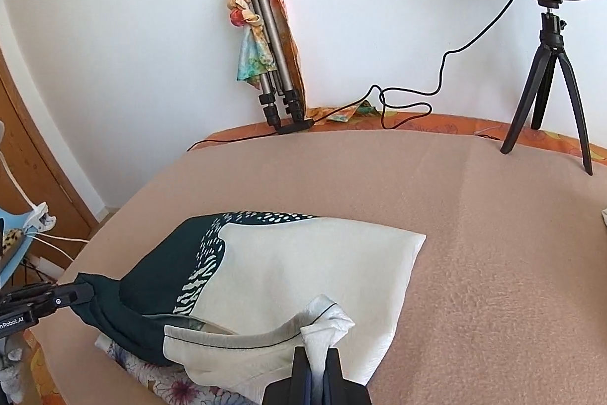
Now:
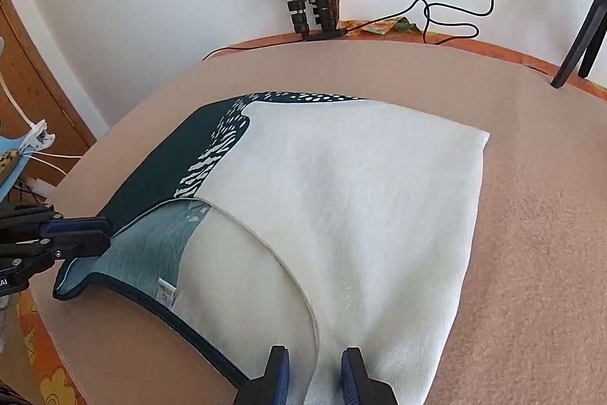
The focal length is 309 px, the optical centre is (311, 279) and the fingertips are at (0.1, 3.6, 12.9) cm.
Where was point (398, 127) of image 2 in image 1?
[345, 244]
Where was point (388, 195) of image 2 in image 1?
[332, 308]
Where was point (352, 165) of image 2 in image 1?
[307, 284]
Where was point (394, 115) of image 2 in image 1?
[340, 233]
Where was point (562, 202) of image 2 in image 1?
[493, 286]
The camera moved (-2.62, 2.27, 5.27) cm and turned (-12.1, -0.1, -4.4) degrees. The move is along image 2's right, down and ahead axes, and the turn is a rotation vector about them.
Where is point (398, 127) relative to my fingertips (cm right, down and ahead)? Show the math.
Match in image 1: (345, 244)
Lens distortion: too large to triangulate
Depth by eye ~ 18.0 cm
Right of the camera ~ 5.7 cm
Down from the camera ~ -10.0 cm
Offset = (right, down, depth) - fingertips = (5.7, -10.0, 18.0) - (0.1, 3.6, 12.9) = (5.6, -13.6, 5.1) cm
Would the fingertips close on that exact spot? no
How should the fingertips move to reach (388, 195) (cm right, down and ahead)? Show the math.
Match in image 1: (332, 308)
Lens distortion: small
With the camera's turn undone = (332, 308) rotated by (12.1, 0.1, 4.4) degrees = (333, 244)
Parallax in x = 333 - 388 = -55 px
Pixels from centre = 333 - 311 = 22 px
Depth = (focal length * move right - pixels from centre * move ahead) / parallax = (309 * (-2.62) - 22 * 5.27) / (-55) = (-809.58 - 115.94) / (-55) = -925.52 / (-55) = 16.8 cm
Right of the camera ~ 4.4 cm
Down from the camera ~ -4.8 cm
Offset = (right, down, depth) - fingertips = (4.4, -4.8, 16.8) - (0.1, 3.6, 12.9) = (4.3, -8.4, 3.9) cm
Would the fingertips close on that exact spot? no
